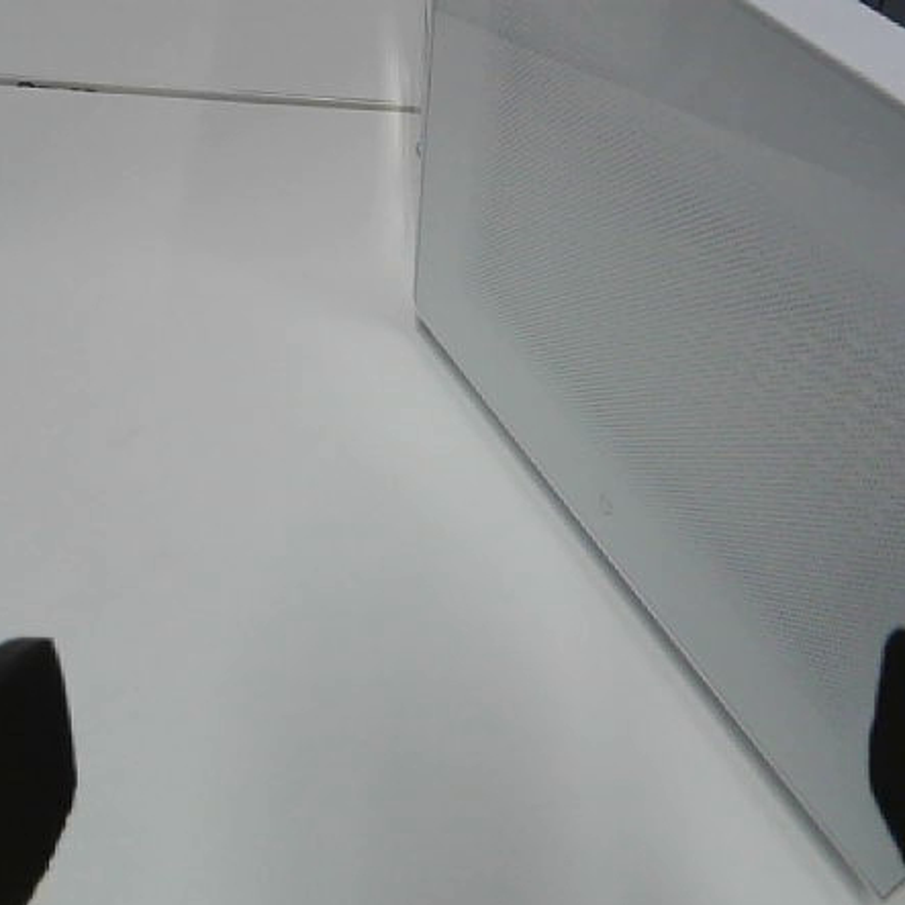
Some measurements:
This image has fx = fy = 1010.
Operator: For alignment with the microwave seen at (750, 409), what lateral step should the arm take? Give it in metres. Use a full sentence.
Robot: The side-to-side move that centers the gripper on the microwave seen at (750, 409) is 0.090 m right.
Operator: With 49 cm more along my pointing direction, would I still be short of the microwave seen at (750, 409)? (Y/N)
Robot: N
